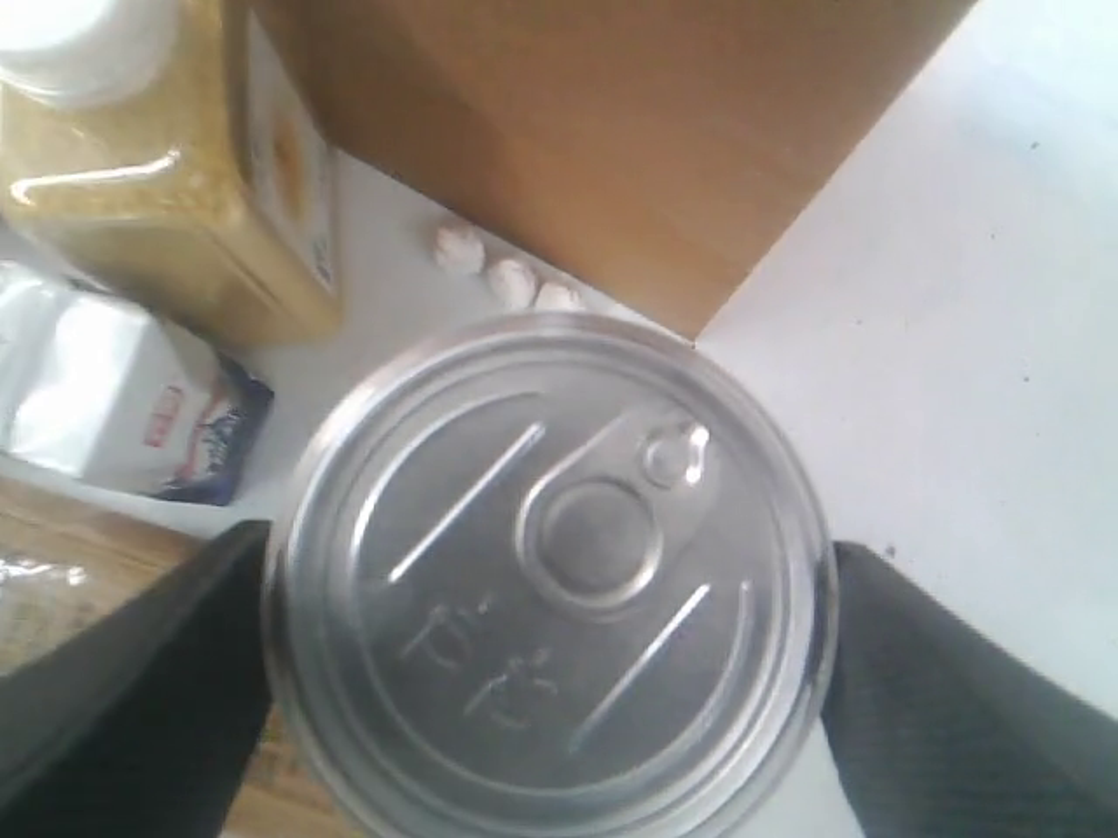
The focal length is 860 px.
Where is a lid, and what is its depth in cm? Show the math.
Pixel: (549, 592)
Edge pixels: (268, 576), (832, 576)
Apparent size = 832 - 268 = 564 px
Actual size: about 7.4 cm
Depth = focal length * actual size / apparent size = 860 * 7.4 / 564 = 11.3 cm
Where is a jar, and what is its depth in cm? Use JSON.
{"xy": [165, 152], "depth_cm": 19.8}
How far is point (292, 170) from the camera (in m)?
0.263
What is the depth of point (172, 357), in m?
0.229
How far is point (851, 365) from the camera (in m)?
0.326
